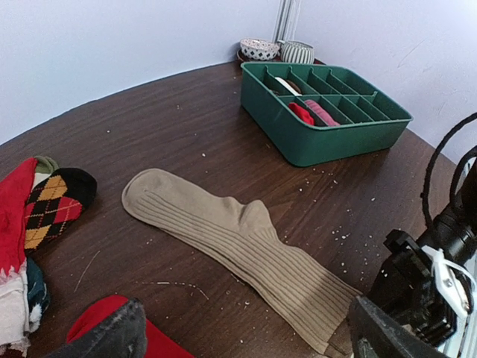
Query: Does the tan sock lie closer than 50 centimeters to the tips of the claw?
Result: Yep.
